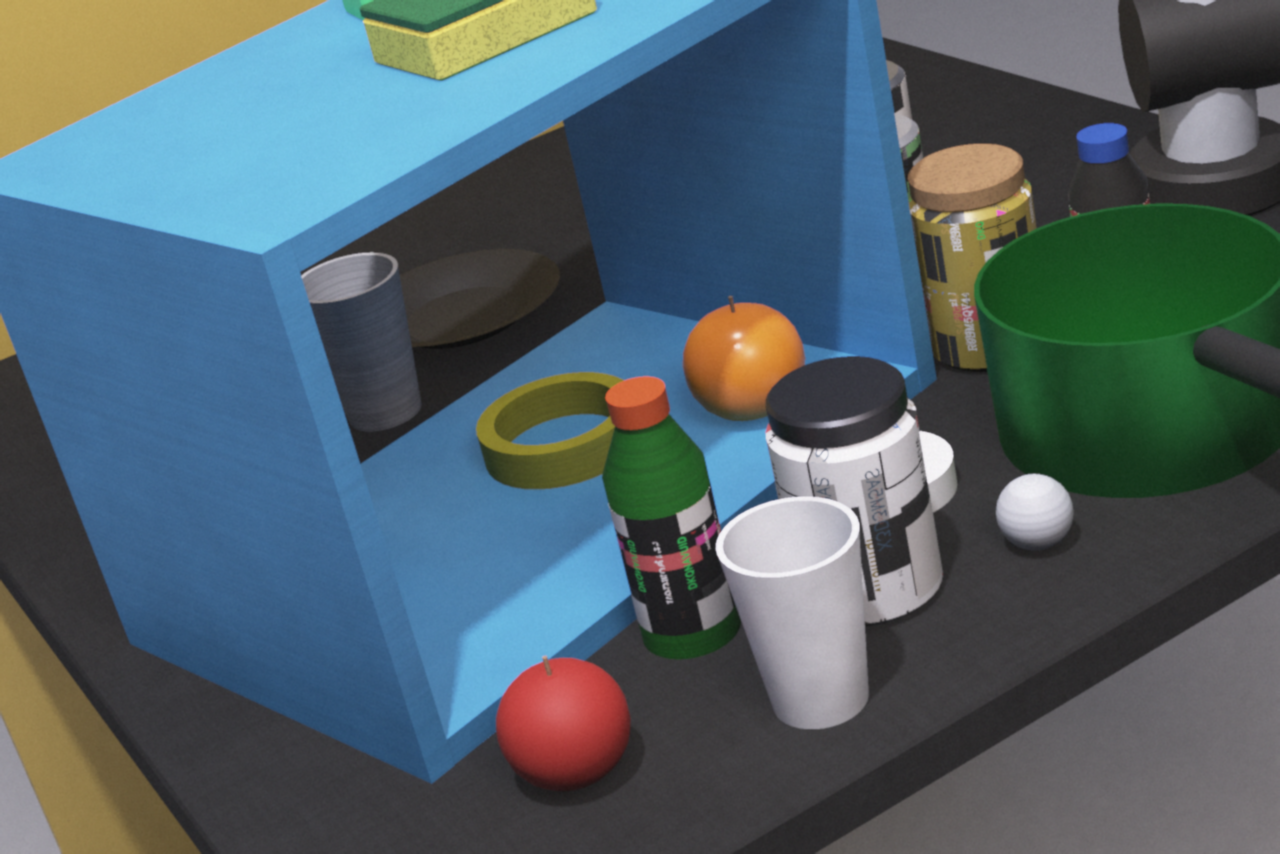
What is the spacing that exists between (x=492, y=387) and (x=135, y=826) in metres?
0.670

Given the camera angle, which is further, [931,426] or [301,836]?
[931,426]

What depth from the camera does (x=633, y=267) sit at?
141.5 cm

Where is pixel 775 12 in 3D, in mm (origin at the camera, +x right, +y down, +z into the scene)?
(78, -238, 1214)

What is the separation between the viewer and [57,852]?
237.6cm

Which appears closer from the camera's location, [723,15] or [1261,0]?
[723,15]

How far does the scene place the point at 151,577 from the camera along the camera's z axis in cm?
115.4

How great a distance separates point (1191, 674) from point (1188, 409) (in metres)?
1.197

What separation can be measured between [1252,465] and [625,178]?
452mm

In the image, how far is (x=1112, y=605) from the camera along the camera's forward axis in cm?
105.7

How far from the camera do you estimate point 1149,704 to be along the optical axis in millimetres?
2206

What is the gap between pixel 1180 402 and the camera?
3.621 ft

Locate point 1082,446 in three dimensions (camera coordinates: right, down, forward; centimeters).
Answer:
(23.7, 1.0, 113.2)

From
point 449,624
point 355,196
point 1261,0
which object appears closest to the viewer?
point 355,196

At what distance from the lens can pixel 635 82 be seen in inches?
52.13

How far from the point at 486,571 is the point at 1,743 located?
160.8cm

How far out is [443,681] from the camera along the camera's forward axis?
1092mm

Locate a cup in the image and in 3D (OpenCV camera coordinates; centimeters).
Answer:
(801, 606), at (7.4, 8.3, 97.5)
